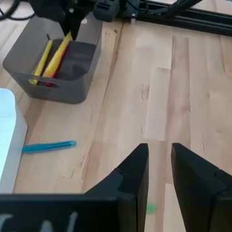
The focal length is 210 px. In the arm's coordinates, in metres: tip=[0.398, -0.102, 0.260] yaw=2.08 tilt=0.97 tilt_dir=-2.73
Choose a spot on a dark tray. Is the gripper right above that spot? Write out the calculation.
Dark tray: at (81, 59)
Spot straight below the gripper: (125, 226)
Error right in the image ≈ -0.121 m
Error up in the image ≈ 0.344 m
Image right, in the arm's axes = (cos(yaw), sin(yaw)) = (cos(2.08), sin(2.08)) = (-0.487, 0.873)
Image up, in the arm's axes = (-sin(yaw), cos(yaw)) = (-0.873, -0.487)
Move = error right × image right + error up × image up = -0.121 × (-0.487, 0.873) + 0.344 × (-0.873, -0.487) = (-0.241, -0.273) m
New position = tip + move = (0.398, -0.102) + (-0.241, -0.273) = (0.157, -0.375) m
Distance to move = √((-0.241)² + (-0.273)²) = 0.364 m
Lined up (within 0.02 m)? 0.364 ≥ 0.02, so no
